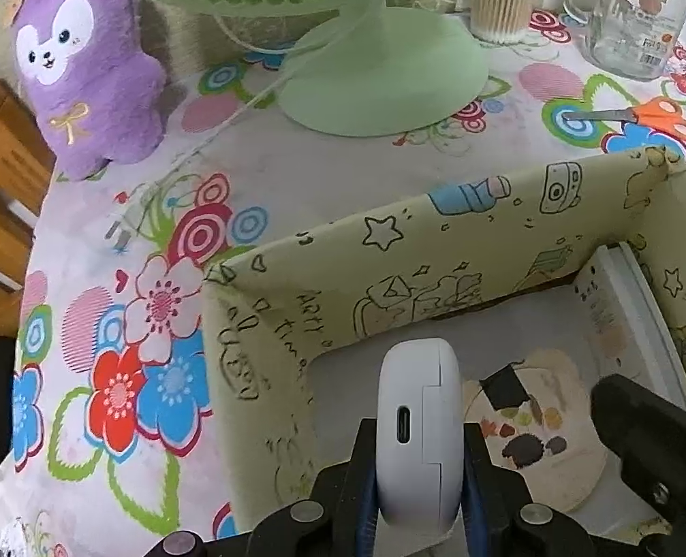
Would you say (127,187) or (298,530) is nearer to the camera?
(298,530)

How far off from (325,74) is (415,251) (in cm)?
21.9

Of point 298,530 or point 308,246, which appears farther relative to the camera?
point 308,246

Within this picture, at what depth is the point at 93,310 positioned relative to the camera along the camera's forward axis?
0.272m

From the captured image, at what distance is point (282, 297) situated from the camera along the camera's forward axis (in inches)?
6.09

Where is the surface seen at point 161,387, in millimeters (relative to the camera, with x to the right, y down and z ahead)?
(-113, 63, 233)

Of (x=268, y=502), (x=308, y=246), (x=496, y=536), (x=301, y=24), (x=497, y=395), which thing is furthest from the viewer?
(x=301, y=24)

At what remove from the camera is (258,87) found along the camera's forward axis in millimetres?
344

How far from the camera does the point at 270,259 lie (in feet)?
0.454

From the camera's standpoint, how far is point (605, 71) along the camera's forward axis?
28.9cm

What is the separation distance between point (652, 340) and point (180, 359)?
0.252 meters

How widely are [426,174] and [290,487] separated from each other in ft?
0.673

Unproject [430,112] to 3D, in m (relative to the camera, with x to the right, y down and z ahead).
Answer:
(0.059, -0.122, 0.283)

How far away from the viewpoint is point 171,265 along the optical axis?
0.272 meters

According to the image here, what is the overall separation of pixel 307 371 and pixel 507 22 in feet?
1.091

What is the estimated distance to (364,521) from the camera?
0.244ft

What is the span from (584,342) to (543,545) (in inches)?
6.24

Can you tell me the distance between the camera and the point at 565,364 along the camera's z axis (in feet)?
0.572

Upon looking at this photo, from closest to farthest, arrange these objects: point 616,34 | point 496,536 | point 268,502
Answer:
point 496,536 < point 268,502 < point 616,34

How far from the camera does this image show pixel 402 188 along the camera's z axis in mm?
260

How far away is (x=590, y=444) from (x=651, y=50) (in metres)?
0.322

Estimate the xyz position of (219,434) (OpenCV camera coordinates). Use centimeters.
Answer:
(-3.8, 4.5, 11.6)

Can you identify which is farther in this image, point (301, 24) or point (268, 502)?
point (301, 24)
